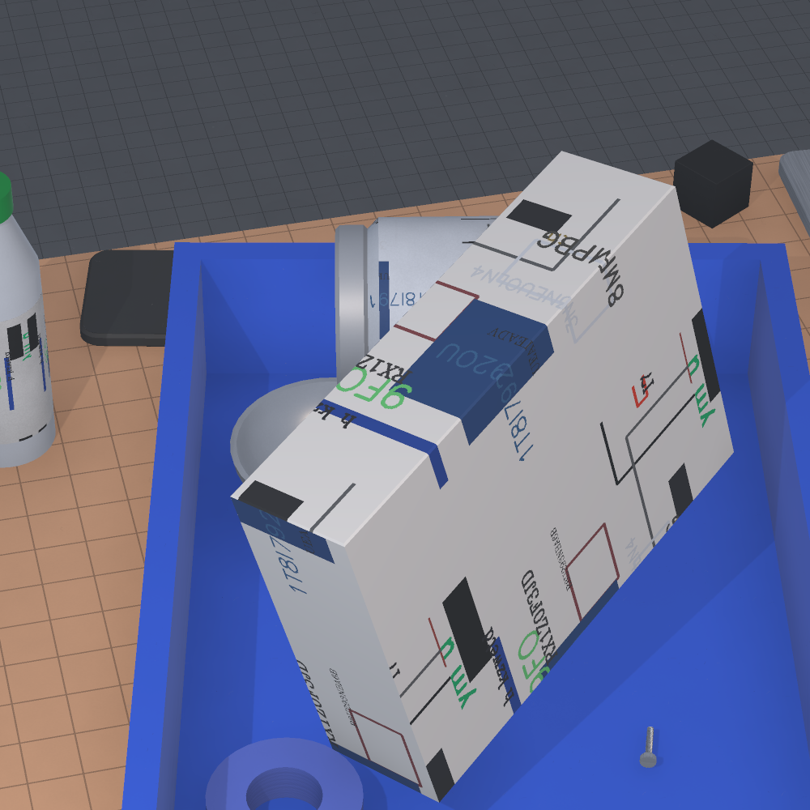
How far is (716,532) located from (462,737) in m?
0.22

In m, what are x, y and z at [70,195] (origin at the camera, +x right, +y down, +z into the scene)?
(-0.348, -0.218, 2.880)

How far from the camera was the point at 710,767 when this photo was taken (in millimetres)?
1191

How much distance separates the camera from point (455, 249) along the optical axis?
125.6cm

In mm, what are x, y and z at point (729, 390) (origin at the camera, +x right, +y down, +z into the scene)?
(163, -8, 1386)

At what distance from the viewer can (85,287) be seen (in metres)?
1.44

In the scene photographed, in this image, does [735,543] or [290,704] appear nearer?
[290,704]

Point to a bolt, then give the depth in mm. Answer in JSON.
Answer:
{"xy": [648, 756], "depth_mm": 1186}

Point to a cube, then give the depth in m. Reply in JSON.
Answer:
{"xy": [713, 183], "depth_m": 1.477}

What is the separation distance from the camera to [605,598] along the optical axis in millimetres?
1192

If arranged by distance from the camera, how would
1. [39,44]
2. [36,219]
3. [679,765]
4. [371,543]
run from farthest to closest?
1. [39,44]
2. [36,219]
3. [679,765]
4. [371,543]

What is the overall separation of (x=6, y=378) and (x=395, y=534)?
0.32m

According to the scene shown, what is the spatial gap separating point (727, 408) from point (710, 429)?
159 mm

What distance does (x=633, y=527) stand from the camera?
1191 mm

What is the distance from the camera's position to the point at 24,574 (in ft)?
4.21

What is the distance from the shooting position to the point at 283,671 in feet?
4.05

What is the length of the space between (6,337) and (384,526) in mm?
312

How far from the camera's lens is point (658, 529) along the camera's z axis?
1209 millimetres

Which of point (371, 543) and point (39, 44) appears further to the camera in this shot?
point (39, 44)
